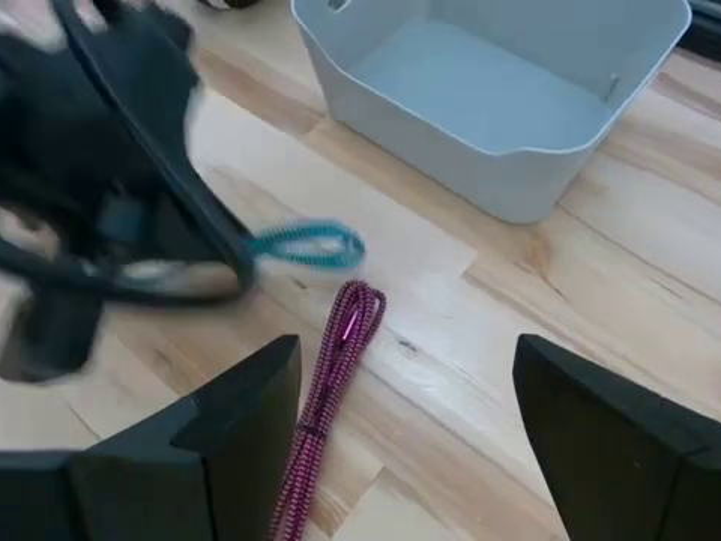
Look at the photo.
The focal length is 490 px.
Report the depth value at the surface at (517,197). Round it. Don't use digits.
twenty-seven centimetres

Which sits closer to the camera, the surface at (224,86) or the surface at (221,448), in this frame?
the surface at (221,448)

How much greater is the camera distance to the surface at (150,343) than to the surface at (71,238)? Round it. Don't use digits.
eight centimetres

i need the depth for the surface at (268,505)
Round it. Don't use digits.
eight centimetres

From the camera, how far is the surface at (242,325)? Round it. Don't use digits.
twenty-nine centimetres

